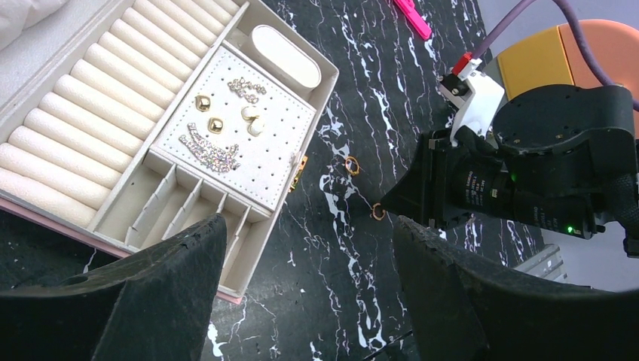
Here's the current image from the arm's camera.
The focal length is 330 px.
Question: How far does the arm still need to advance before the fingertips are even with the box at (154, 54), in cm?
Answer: 13.9 cm in the pointing direction.

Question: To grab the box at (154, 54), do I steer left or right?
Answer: left

